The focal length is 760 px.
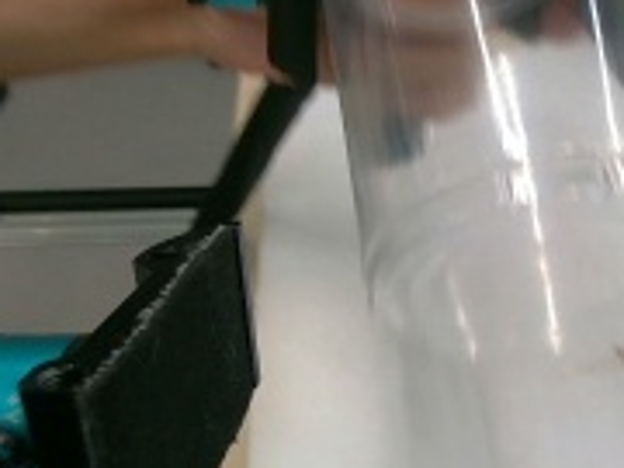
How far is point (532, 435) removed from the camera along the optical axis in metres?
0.251

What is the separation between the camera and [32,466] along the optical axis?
74 millimetres

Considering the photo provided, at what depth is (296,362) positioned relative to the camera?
29.2 centimetres

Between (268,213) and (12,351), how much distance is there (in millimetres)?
294

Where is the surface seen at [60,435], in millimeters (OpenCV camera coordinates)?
(-20, 17, 69)

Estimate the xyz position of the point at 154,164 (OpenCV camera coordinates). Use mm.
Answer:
(-322, -147, 1699)

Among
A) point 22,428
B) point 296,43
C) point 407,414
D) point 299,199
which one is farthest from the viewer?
point 299,199

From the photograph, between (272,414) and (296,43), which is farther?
(272,414)

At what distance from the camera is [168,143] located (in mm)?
1773

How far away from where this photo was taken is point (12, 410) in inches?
3.06

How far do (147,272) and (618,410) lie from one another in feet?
0.708

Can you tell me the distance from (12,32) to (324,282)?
0.537 feet

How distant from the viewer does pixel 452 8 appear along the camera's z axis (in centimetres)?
10.3

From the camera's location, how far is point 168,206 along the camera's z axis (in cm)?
155.4

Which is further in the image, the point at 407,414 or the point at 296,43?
the point at 407,414

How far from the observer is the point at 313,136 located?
1.438 ft

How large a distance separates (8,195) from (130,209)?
0.210m

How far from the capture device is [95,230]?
1.465 metres

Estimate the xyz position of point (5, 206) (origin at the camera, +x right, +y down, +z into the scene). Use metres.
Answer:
(-0.542, -0.051, 1.506)

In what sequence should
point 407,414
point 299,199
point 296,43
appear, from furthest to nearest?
point 299,199, point 407,414, point 296,43

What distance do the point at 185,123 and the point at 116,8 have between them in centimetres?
155.5

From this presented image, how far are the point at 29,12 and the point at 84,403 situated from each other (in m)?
0.299
